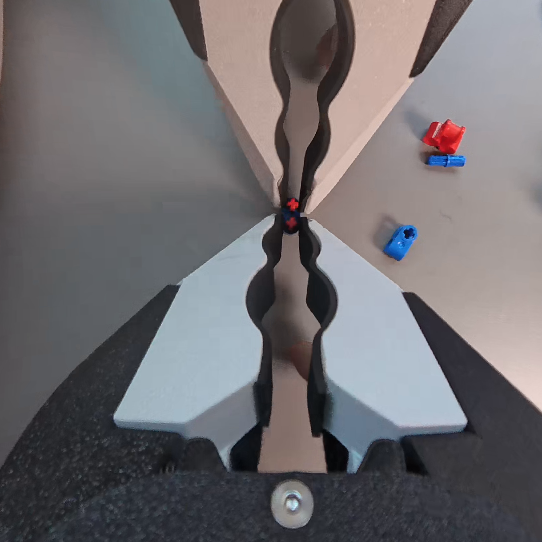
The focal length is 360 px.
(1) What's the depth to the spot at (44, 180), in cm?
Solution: 16.0
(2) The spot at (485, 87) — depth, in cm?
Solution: 15.5
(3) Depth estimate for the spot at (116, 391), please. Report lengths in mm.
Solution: 72
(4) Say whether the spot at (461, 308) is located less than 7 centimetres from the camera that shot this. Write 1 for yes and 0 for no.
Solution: 0
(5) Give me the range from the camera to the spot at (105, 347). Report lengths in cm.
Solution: 8.2
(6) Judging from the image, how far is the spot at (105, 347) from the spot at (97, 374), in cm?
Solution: 0.7
